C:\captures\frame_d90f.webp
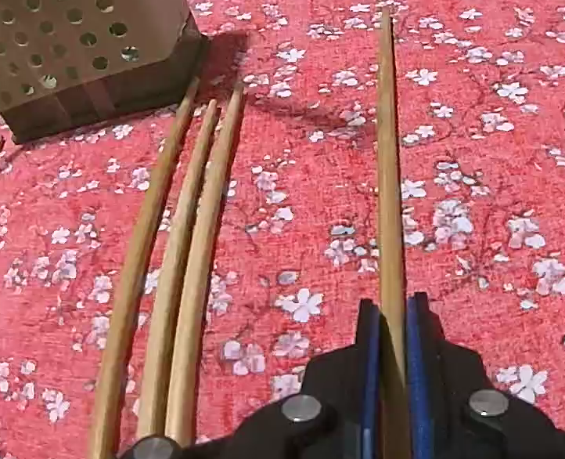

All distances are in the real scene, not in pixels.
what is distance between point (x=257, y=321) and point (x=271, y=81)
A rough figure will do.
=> around 121 mm
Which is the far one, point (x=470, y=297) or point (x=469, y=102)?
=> point (x=469, y=102)
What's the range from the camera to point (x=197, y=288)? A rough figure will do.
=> around 155 mm
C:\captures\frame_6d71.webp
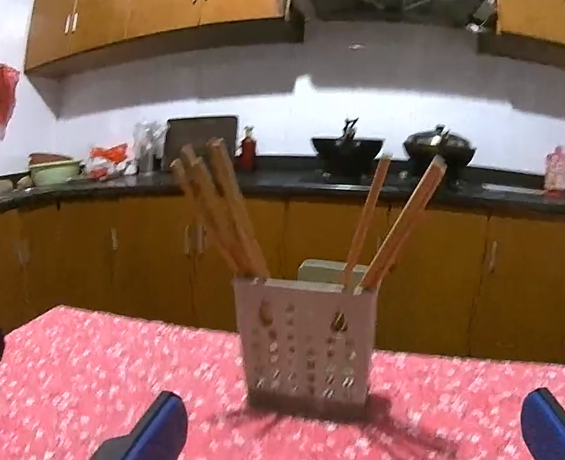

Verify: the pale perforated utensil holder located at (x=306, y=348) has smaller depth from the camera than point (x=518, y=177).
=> yes
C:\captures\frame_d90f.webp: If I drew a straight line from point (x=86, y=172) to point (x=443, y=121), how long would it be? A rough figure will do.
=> around 164 mm
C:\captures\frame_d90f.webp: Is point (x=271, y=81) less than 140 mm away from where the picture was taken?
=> no
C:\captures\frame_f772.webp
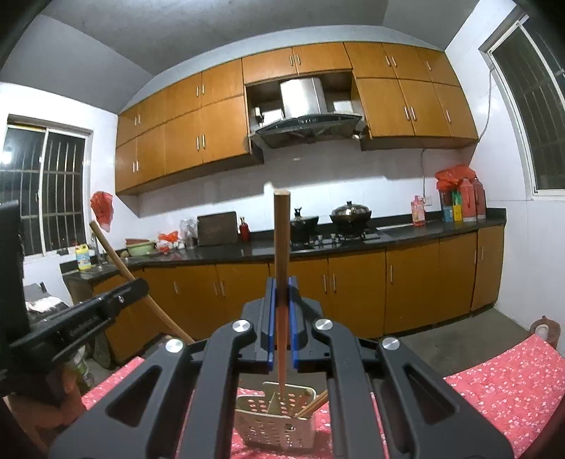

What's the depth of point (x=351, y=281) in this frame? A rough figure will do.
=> around 1320 mm
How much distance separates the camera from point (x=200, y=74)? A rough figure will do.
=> around 1561 mm
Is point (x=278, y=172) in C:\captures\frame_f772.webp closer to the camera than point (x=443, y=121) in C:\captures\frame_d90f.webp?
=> no
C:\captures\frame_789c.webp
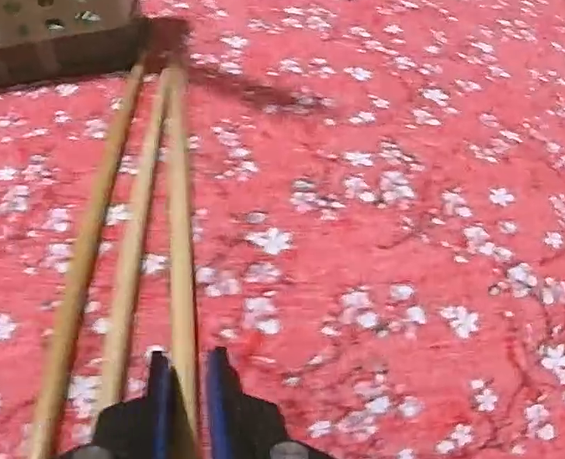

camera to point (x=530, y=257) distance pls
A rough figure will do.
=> around 158 mm
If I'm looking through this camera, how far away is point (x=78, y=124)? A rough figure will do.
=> around 199 mm
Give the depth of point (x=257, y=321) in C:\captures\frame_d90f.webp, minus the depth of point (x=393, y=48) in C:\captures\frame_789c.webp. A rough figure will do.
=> -100 mm
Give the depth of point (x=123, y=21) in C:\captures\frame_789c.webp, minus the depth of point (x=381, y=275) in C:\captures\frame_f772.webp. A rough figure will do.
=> -1070 mm
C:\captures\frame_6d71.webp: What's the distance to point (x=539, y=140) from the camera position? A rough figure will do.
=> around 1772 mm
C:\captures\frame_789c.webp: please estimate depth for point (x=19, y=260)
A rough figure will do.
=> around 150 mm
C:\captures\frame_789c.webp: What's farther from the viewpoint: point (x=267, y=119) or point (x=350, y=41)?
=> point (x=350, y=41)
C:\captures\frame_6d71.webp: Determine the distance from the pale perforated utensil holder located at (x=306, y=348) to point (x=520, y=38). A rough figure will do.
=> around 1772 mm
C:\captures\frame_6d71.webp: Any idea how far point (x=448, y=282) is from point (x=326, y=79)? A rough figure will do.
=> around 1190 mm
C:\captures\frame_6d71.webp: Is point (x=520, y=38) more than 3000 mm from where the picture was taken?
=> no
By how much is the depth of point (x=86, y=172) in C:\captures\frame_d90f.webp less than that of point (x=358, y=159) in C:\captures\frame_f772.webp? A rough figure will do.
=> 1563 mm
